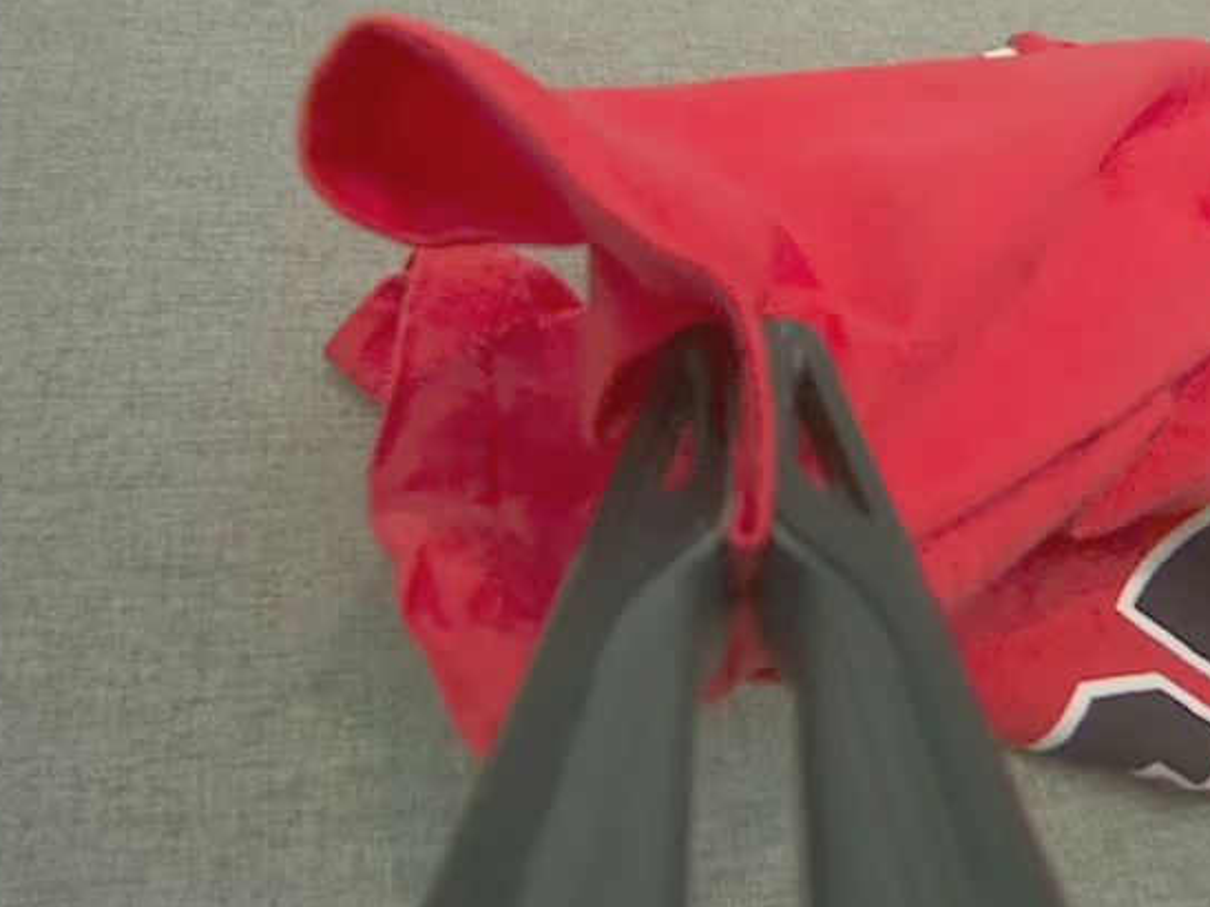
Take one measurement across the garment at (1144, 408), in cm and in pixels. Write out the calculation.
True size ~ 13.2 cm
Edges: (1137, 771), (1153, 43)
Apparent size = sqrt((1153 - 1137)**2 + (771 - 43)**2) = 728 px
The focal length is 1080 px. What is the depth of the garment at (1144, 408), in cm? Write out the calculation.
Distance from the camera = focal length * true size / apparent size = 1080 * 13.2 / 728 = 19.6 cm
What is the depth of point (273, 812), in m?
0.157
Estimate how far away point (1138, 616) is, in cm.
19.0
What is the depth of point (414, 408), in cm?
17.5
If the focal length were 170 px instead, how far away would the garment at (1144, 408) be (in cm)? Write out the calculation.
Distance from the camera = focal length * true size / apparent size = 170 * 13.2 / 728 = 3.1 cm
